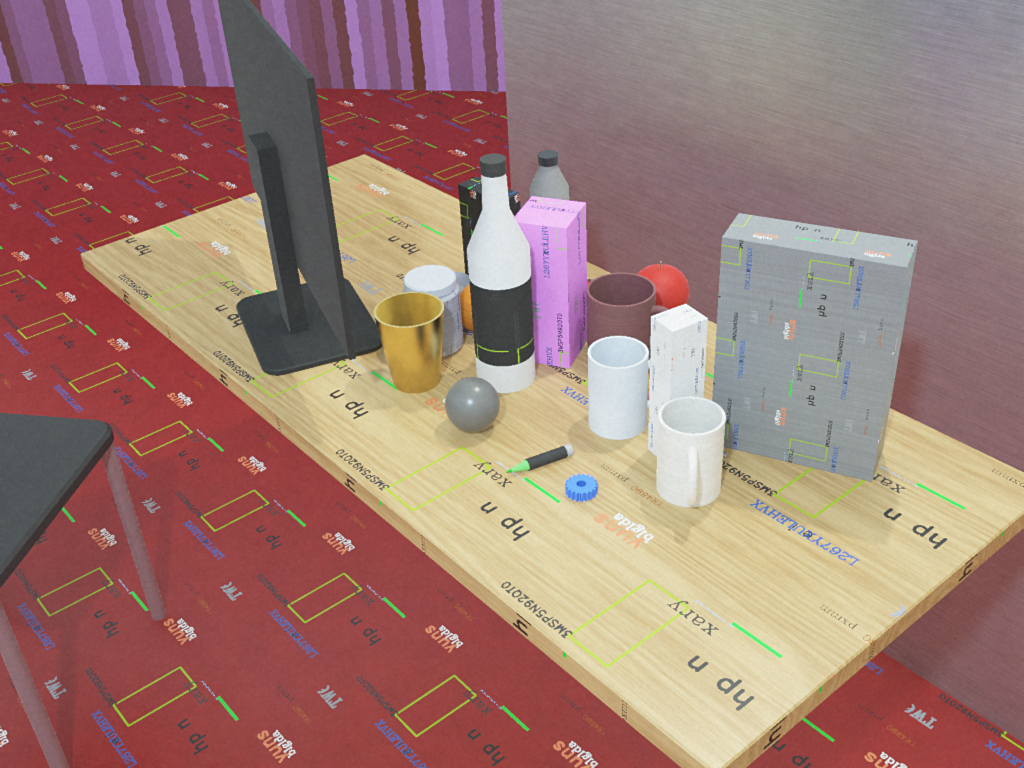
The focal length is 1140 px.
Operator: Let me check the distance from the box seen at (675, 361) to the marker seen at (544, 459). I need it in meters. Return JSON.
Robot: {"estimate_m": 0.20}
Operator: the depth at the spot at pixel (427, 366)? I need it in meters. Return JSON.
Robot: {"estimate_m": 1.43}
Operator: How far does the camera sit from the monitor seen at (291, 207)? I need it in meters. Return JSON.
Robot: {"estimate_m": 1.45}
